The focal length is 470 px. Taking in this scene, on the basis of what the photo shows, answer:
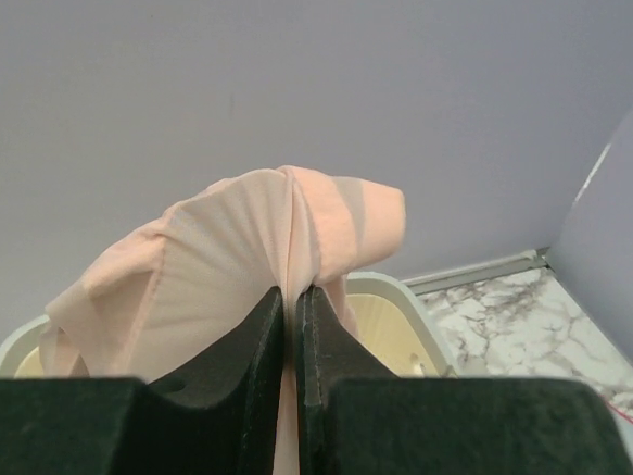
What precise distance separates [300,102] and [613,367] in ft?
1.825

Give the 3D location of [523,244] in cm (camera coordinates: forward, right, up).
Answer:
(78.6, 34.8, -1.1)

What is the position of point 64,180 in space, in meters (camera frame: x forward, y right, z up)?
(0.444, -0.239, 0.054)

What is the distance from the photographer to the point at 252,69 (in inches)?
16.74

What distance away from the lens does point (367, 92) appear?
0.482 meters

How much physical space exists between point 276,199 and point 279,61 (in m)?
0.316

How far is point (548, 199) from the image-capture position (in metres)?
0.721

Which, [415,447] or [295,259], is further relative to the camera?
[295,259]

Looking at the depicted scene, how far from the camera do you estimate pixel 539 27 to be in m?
0.493

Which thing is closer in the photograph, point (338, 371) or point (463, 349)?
point (338, 371)

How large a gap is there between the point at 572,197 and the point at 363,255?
2.323 ft

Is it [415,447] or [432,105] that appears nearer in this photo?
[415,447]

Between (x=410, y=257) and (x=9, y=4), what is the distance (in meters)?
0.557

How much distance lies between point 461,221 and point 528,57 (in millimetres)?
247

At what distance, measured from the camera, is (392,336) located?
482mm

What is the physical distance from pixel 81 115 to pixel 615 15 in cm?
56.2

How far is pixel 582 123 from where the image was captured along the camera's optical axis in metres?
0.622

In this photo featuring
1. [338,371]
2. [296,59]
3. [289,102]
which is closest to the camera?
[338,371]

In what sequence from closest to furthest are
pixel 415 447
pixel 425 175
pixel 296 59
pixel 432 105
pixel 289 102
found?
pixel 415 447 → pixel 296 59 → pixel 289 102 → pixel 432 105 → pixel 425 175

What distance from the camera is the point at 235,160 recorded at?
0.489m

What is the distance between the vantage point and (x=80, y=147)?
0.425 meters

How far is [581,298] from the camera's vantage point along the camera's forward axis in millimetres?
766

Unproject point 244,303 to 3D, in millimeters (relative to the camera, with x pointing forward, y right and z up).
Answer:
(153, -23, -21)
